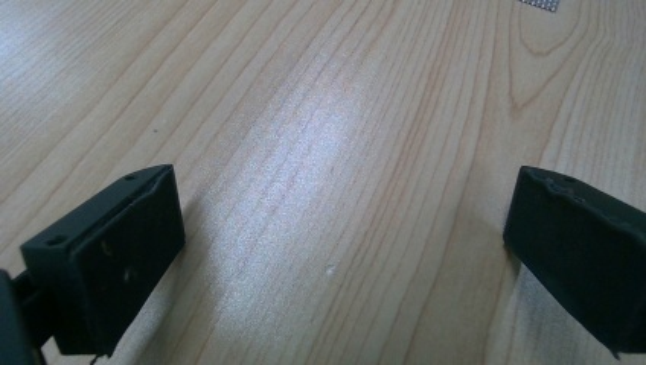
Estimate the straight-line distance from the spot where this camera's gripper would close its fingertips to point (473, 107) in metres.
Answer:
0.051

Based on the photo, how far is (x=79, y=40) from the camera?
0.124 meters

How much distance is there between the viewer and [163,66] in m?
0.120

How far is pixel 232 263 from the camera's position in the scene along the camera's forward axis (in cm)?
9.3

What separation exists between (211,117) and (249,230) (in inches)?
1.66

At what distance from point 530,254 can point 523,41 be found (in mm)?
91

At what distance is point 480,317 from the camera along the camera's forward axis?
89mm

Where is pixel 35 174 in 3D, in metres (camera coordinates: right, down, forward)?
(-0.090, -0.003, 0.103)

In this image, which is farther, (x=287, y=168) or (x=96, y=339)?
(x=287, y=168)

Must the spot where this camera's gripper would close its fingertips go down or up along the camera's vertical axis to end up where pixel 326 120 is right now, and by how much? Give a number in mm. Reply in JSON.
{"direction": "up", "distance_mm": 23}

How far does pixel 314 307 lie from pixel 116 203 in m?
0.055

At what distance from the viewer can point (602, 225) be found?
6.2 centimetres

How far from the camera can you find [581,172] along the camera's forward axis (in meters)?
0.106

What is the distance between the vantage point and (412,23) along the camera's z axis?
130 mm

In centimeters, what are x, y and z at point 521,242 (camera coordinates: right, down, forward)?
(4.9, 1.5, 8.2)

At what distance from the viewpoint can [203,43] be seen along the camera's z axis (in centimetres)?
12.4

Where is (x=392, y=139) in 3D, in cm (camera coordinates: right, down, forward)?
(2.3, -1.4, 11.0)

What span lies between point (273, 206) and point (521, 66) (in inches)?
4.14

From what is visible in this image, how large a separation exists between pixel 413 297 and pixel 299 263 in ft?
0.108

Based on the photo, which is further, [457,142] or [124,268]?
[457,142]

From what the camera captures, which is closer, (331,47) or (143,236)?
(143,236)

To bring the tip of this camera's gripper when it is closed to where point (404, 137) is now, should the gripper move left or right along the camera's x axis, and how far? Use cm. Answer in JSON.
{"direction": "right", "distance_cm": 1.7}

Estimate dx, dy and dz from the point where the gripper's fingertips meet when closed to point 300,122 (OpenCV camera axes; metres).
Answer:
(-0.017, -0.022, 0.000)

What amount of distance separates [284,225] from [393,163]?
40mm

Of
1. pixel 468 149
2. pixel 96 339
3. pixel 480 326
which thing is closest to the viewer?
pixel 96 339

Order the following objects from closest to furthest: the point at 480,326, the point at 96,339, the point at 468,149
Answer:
the point at 96,339
the point at 480,326
the point at 468,149

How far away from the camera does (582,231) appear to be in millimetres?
65
